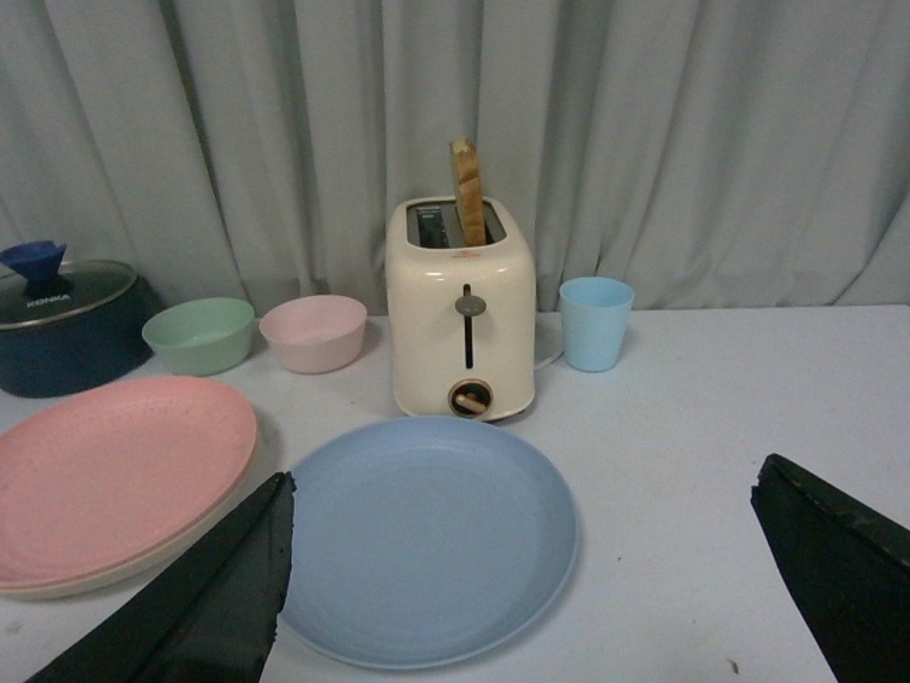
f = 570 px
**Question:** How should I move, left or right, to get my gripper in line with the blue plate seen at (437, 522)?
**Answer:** Left

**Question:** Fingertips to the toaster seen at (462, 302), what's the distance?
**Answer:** 35.4cm

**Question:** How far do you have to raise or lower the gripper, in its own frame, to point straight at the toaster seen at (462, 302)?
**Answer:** Down: 12.4cm

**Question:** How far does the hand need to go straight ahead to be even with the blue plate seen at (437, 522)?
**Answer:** 22.7cm

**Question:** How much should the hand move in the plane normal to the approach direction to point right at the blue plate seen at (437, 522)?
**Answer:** Left: 2.3cm, down: 25.7cm

